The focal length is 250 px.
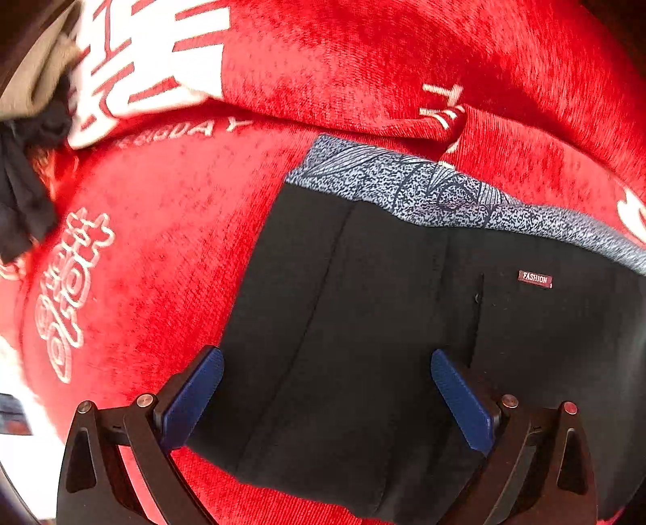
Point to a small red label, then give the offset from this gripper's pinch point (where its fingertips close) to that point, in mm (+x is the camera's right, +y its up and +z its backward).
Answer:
(534, 278), offset (107, 33, 36)

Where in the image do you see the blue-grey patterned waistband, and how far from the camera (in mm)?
(423, 189), 124 mm

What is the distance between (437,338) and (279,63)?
0.221 meters

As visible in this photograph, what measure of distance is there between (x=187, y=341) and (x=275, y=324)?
55mm

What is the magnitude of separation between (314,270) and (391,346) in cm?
5.1

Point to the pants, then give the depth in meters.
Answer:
(403, 343), 0.107 meters

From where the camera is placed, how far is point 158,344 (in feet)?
0.390

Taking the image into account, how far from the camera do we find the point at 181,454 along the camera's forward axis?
98 millimetres

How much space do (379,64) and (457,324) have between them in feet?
0.637

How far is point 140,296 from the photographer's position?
131 mm

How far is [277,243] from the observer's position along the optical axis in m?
0.130

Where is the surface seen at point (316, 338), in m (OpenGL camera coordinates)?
(-0.004, -0.029, -0.113)

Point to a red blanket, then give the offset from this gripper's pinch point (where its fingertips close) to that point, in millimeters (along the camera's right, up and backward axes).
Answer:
(161, 249), offset (-111, 52, -11)

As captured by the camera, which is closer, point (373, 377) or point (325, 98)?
point (373, 377)

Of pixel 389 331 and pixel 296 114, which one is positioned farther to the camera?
pixel 296 114

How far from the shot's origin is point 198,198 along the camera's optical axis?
154mm

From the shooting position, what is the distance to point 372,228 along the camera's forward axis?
126mm

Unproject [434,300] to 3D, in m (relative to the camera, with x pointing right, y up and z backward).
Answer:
(0.051, -0.011, -0.110)

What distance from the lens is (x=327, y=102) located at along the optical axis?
16.1cm

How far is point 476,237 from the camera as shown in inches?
4.40

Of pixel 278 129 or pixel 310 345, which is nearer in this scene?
pixel 310 345
